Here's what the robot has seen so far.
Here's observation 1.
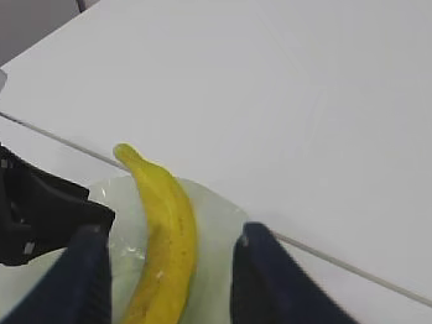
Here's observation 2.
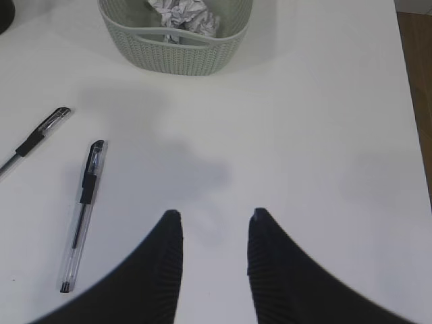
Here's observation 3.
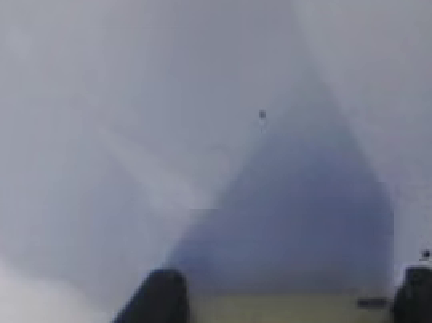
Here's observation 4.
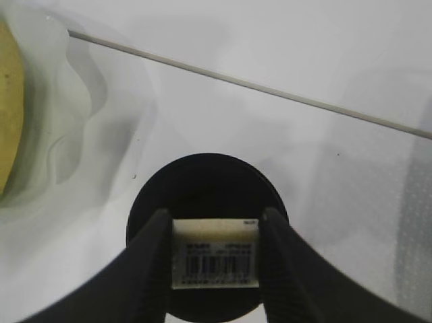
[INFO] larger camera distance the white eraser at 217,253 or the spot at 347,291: white eraser at 217,253
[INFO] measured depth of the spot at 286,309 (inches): 3.2
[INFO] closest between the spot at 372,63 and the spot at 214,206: spot at 214,206
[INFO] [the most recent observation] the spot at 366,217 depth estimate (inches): 10.5
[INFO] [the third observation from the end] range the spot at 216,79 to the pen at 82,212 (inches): 8.3
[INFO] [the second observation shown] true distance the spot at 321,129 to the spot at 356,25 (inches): 6.5
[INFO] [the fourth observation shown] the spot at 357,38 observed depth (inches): 12.4
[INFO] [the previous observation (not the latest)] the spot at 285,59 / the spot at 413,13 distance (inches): 0.8
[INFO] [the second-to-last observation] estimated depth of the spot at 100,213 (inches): 5.0
